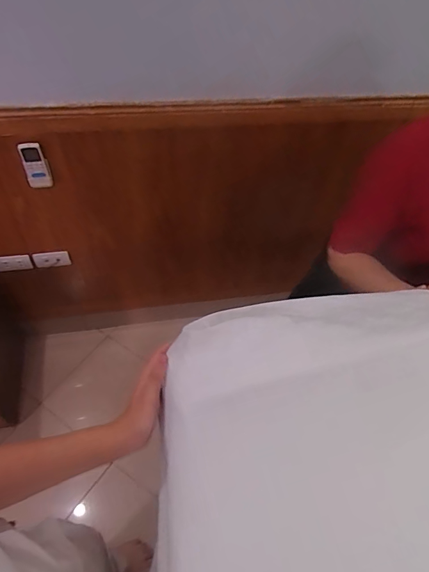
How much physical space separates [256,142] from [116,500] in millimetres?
1235

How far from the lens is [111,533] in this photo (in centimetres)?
129.2

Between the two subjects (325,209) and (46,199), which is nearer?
(46,199)

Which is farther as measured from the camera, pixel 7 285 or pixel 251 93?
pixel 7 285

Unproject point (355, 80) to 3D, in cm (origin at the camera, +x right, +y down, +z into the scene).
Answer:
(41.2, -60.1, 117.9)

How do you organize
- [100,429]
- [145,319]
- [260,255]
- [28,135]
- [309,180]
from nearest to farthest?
[100,429] < [28,135] < [309,180] < [260,255] < [145,319]

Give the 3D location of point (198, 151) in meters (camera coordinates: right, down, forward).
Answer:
(-0.045, -0.389, 1.166)

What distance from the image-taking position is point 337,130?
3.718 ft

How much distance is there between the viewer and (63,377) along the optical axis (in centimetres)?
174.1

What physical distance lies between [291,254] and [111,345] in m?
0.906

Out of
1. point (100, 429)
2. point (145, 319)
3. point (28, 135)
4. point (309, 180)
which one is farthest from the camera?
point (145, 319)

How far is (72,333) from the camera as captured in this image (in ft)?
5.602

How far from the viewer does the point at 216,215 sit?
136.7 centimetres

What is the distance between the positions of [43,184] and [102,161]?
0.175 metres

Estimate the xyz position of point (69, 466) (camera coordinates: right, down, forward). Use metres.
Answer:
(-0.179, 0.223, 0.497)

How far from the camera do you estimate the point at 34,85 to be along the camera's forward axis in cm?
89.4

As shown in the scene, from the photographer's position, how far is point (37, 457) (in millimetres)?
486

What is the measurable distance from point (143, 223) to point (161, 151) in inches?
10.60

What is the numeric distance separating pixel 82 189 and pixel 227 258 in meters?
0.596

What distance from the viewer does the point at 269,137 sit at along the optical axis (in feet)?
3.740

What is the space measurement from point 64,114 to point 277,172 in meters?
0.617

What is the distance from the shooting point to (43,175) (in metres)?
1.084

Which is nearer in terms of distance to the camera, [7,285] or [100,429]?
[100,429]
